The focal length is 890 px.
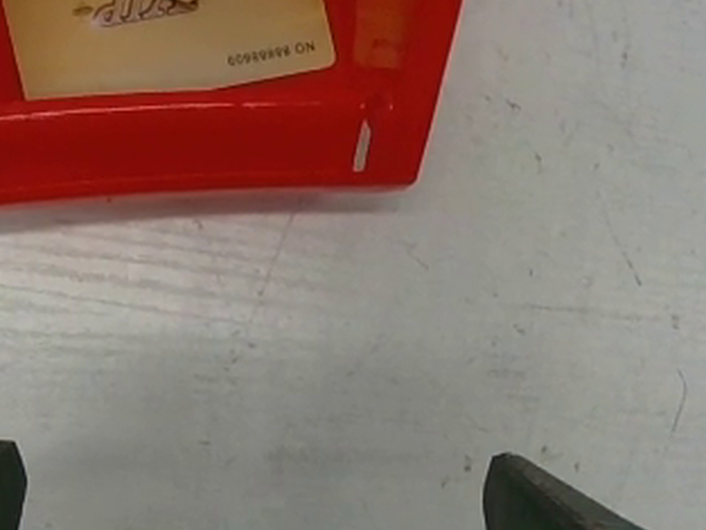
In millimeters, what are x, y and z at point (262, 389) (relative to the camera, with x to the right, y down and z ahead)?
(-25, 35, 246)

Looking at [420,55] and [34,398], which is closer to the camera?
[420,55]

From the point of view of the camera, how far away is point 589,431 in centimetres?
26.6

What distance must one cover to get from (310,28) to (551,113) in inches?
2.97

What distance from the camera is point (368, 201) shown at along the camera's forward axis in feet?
0.84

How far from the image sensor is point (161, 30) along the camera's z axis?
24.5cm

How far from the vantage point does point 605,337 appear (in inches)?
10.62

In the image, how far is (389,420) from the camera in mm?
253

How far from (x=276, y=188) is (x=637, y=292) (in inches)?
4.64

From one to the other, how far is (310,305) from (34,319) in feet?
0.25

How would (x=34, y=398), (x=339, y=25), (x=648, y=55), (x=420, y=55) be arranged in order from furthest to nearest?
(x=648, y=55)
(x=339, y=25)
(x=34, y=398)
(x=420, y=55)

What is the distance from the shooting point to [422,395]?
0.26 metres

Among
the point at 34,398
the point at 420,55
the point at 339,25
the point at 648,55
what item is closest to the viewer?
the point at 420,55

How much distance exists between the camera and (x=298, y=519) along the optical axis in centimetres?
24.4

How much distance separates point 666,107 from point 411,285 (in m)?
0.10

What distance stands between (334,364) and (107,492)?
0.239ft

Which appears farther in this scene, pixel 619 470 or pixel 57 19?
pixel 619 470

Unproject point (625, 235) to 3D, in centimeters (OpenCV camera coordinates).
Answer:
(8.1, -0.8, 27.4)

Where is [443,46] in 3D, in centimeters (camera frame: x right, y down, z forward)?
(1.9, -4.7, 20.2)

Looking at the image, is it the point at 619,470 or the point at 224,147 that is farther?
the point at 619,470

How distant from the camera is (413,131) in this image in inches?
8.53

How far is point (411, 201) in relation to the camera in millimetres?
260

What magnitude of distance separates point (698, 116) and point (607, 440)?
0.10m
